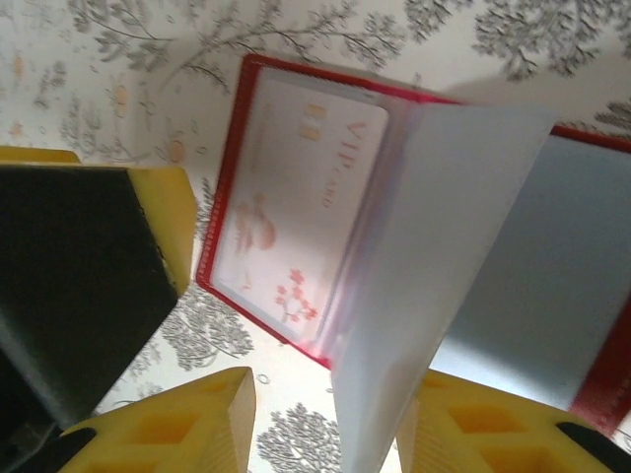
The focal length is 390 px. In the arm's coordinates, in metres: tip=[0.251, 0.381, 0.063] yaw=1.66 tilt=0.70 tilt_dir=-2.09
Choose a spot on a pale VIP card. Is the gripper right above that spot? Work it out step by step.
Pale VIP card: pixel (312, 142)
Spot straight below the gripper: (370, 351)
Gap right in the image ≈ -0.029 m
Gap up in the image ≈ 0.067 m
Image right, in the arm's axes = (cos(yaw), sin(yaw)) = (cos(1.66), sin(1.66)) = (-0.089, 0.996)
Image up, in the arm's axes = (-sin(yaw), cos(yaw)) = (-0.996, -0.089)
Move = gap right * image right + gap up * image up = -0.029 * (-0.089, 0.996) + 0.067 * (-0.996, -0.089) = (-0.064, -0.035) m
Goal = tip + move = (0.251, 0.381) + (-0.064, -0.035) = (0.187, 0.346) m
Distance to move = sqrt((-0.064)^2 + (-0.035)^2) = 0.073 m
Lined up (within 0.02 m)? 0.073 >= 0.02, so no
